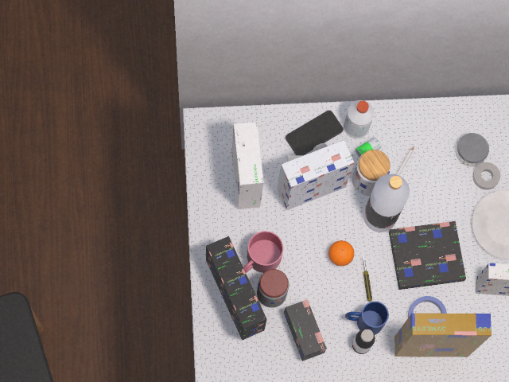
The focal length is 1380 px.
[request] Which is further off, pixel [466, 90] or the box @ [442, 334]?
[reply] pixel [466, 90]
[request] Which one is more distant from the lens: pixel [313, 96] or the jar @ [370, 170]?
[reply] pixel [313, 96]
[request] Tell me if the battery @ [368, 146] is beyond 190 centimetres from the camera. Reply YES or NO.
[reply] YES
